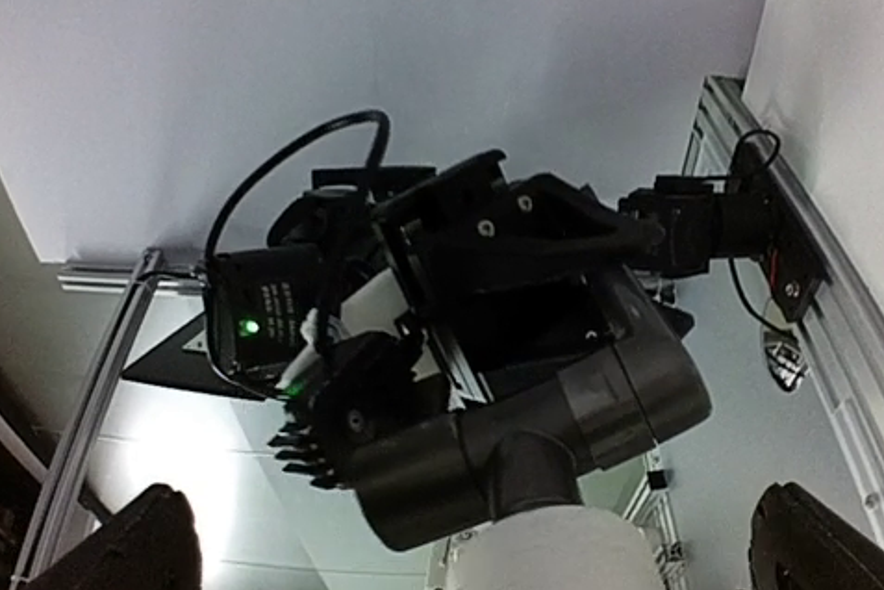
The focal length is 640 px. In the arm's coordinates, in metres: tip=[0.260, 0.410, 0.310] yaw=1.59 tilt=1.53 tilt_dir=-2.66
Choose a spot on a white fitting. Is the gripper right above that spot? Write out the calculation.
White fitting: at (564, 577)
Spot straight below the gripper: (571, 526)
Error right in the image ≈ 0.002 m
Error up in the image ≈ -0.009 m
Image right, in the arm's axes = (cos(yaw), sin(yaw)) = (cos(1.59), sin(1.59)) = (-0.019, 1.000)
Image up, in the arm's axes = (-sin(yaw), cos(yaw)) = (-1.000, -0.019)
Move = error right × image right + error up × image up = 0.002 × (-0.019, 1.000) + (-0.009) × (-1.000, -0.019) = (0.009, 0.002) m
New position = tip + move = (0.260, 0.410) + (0.009, 0.002) = (0.269, 0.412) m
Distance to move = √(0.009² + 0.002²) = 0.009 m
Lined up (within 0.02 m)? 0.009 < 0.02, so yes
